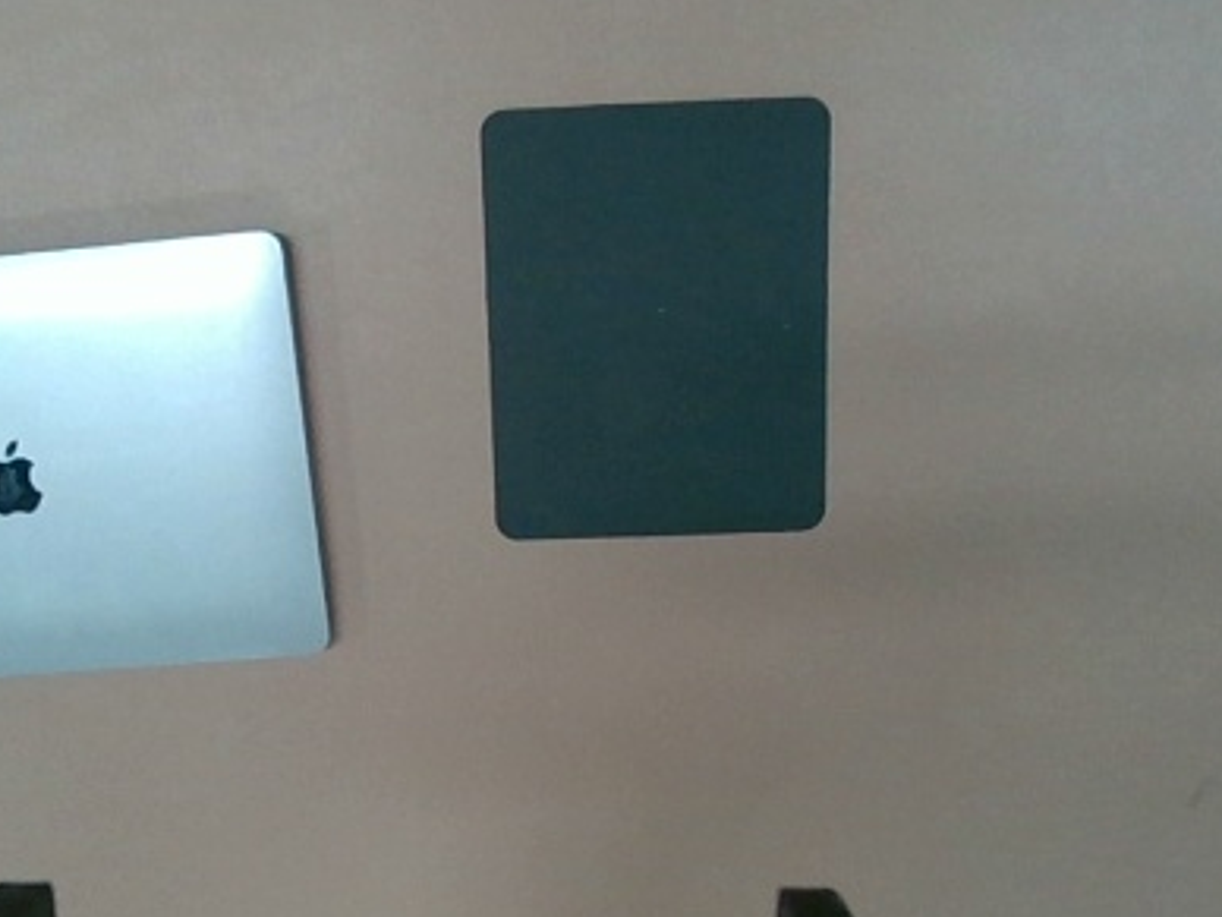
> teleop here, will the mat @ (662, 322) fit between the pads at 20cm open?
Yes
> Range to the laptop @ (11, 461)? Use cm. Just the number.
61.1
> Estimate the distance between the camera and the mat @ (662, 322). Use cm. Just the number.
59.3
